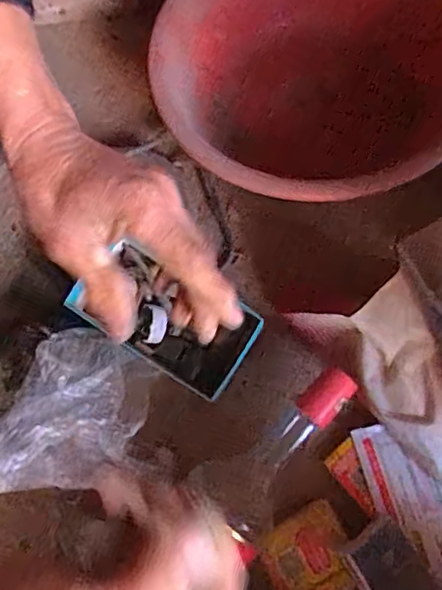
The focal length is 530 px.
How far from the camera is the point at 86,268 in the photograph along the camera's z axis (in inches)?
12.60

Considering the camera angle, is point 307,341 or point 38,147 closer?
point 38,147

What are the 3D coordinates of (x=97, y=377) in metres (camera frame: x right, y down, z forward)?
(-0.107, 0.071, 0.477)

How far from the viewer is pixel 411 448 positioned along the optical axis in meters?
0.467

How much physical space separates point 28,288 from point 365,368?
0.370m

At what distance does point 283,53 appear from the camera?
69.2 centimetres

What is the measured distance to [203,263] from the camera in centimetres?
31.0

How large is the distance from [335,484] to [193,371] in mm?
169

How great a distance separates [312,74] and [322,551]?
0.558 metres

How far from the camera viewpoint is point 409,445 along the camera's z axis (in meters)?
0.464

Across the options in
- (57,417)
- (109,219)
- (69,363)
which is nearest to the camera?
(109,219)

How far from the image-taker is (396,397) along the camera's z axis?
45.3 centimetres

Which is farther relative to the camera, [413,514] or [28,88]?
[413,514]

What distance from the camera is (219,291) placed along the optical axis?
12.42 inches

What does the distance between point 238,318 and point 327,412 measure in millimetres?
181

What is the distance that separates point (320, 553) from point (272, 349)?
18.8 centimetres

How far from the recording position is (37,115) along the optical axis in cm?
31.8

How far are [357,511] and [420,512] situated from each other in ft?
0.182

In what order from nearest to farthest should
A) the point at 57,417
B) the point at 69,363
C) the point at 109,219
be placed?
the point at 109,219, the point at 57,417, the point at 69,363

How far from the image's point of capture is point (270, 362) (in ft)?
1.768

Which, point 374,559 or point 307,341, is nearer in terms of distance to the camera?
point 374,559

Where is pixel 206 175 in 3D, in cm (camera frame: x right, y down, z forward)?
(-1.6, -13.1, 58.3)

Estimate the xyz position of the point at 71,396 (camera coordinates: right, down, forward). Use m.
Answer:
(-0.124, 0.084, 0.459)
